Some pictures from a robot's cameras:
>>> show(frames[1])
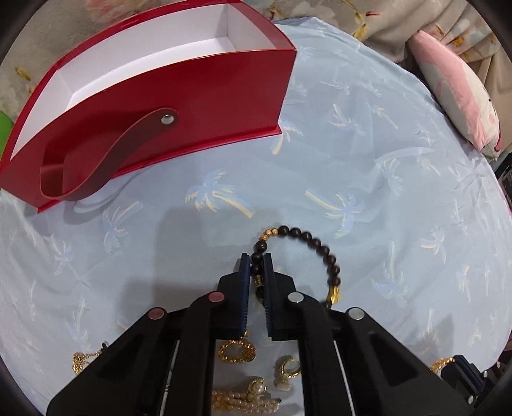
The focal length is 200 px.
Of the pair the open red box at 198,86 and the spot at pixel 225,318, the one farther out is the open red box at 198,86.
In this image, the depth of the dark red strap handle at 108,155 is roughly 10.7 cm.
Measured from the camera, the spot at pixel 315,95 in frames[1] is 22.1 cm away.
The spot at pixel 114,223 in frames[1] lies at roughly 13.7 cm from the camera.
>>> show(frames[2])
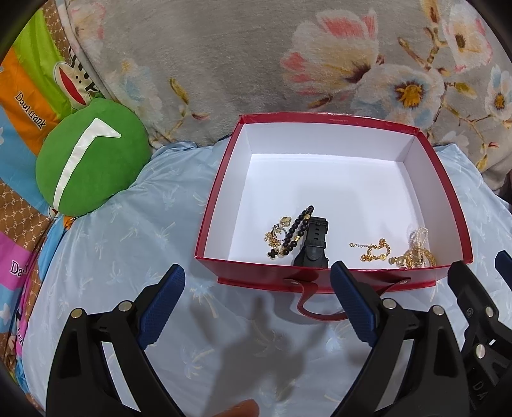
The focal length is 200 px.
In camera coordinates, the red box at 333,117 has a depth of 27.7 cm.
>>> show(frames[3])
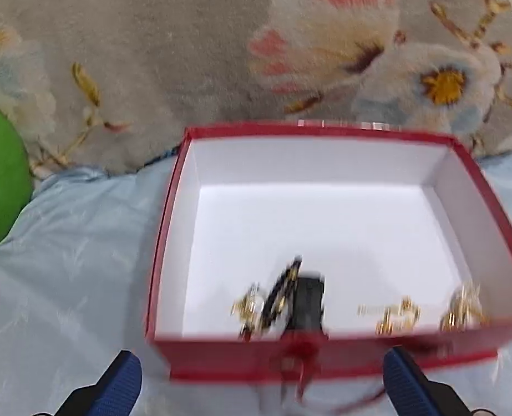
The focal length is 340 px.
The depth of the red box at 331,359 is 22.9 cm.
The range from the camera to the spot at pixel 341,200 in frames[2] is 29.1 cm.
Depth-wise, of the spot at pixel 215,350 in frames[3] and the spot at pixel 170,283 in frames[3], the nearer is the spot at pixel 215,350 in frames[3].
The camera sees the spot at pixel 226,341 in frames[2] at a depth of 19.3 cm.
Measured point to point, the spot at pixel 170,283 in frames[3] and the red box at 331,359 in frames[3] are 14.6 cm apart.
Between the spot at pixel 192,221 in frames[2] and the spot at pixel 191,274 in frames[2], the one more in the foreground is the spot at pixel 191,274 in frames[2].
